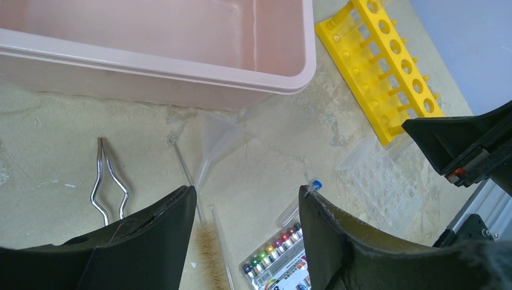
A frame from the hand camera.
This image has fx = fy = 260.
**Quick check: fingertips to the translucent funnel at pixel <223, 132>, along the approach axis, how far (cm)?**
16.1 centimetres

**The pink tub at pixel <205, 54> within 15 centimetres of the fingers' ends? Yes or no?**
no

**How far must I translate sideways so my jaws align with the translucent funnel at pixel <223, 132> (cm)?**
4.0 centimetres to the left

